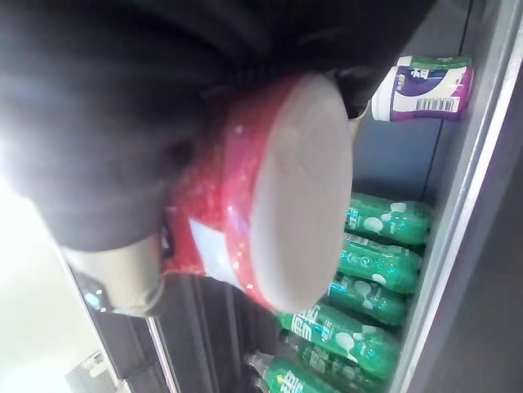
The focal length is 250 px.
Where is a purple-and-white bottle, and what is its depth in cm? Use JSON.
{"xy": [411, 93], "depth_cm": 26.4}
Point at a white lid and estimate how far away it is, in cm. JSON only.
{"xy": [380, 106], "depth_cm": 28.5}
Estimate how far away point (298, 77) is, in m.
0.06
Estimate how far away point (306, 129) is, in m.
0.06
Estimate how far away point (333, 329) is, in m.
0.35
